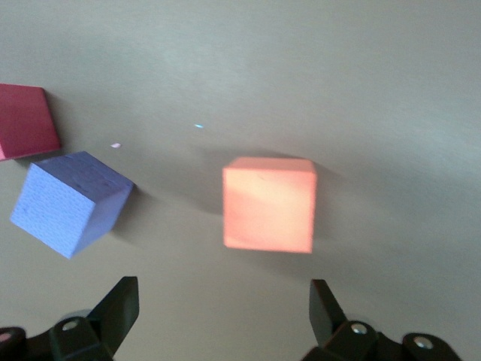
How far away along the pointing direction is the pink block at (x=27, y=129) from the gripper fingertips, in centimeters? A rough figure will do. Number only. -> 9
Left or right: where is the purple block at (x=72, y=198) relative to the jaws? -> left
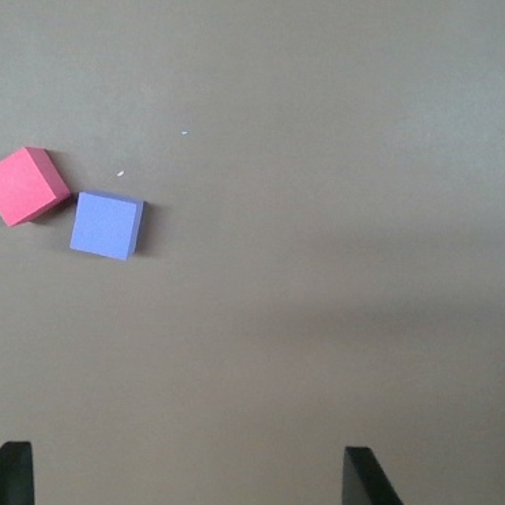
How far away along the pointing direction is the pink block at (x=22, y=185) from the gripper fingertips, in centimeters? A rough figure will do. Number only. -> 38
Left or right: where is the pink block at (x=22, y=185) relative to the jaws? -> left
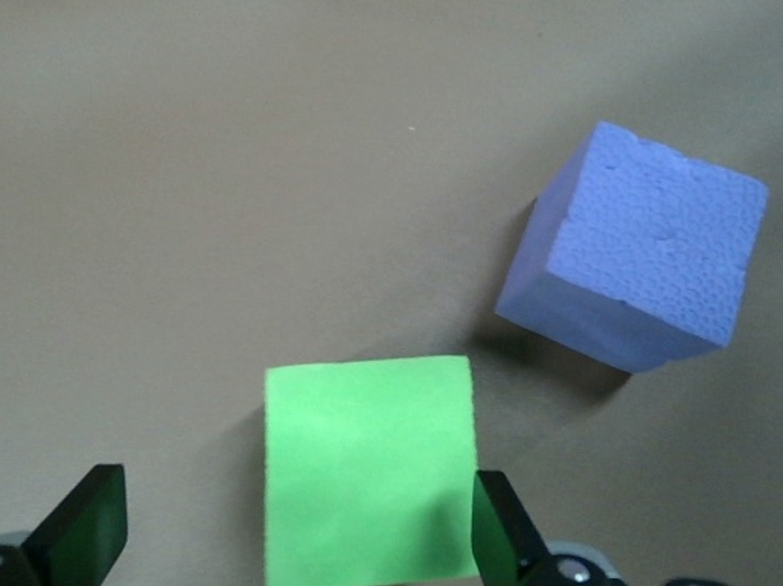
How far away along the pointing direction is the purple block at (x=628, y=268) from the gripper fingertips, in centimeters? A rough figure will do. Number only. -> 2
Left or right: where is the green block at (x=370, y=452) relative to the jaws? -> right
